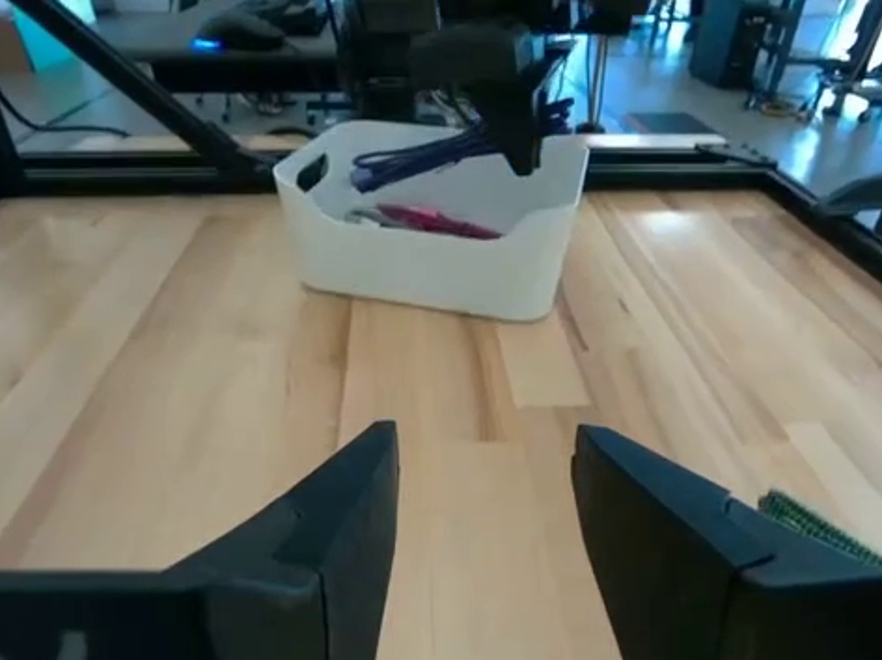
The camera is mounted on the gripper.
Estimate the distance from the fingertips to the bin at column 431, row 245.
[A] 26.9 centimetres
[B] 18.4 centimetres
A
